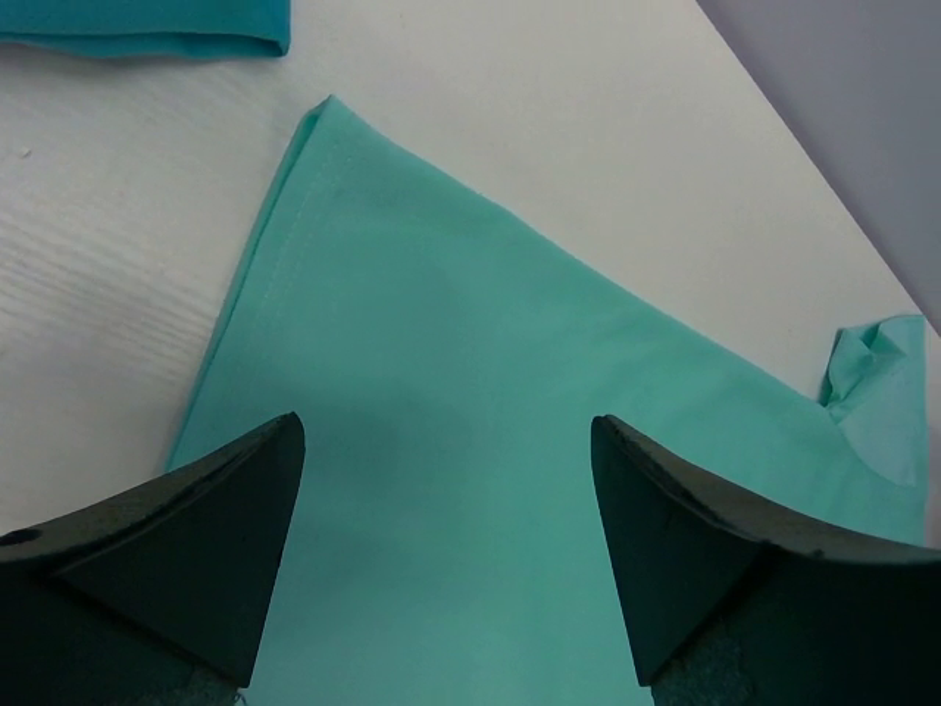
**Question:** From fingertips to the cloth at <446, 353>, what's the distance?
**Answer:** 0.079 m

